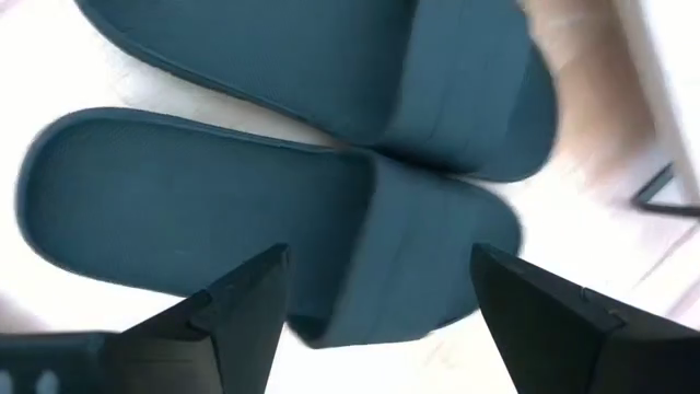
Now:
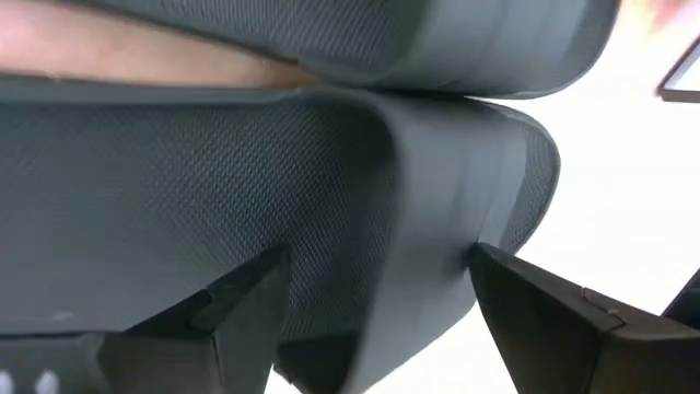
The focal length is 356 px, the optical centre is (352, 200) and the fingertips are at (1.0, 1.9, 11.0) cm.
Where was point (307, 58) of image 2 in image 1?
[336, 128]
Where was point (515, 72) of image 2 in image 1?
[456, 152]
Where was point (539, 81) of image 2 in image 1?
[486, 167]
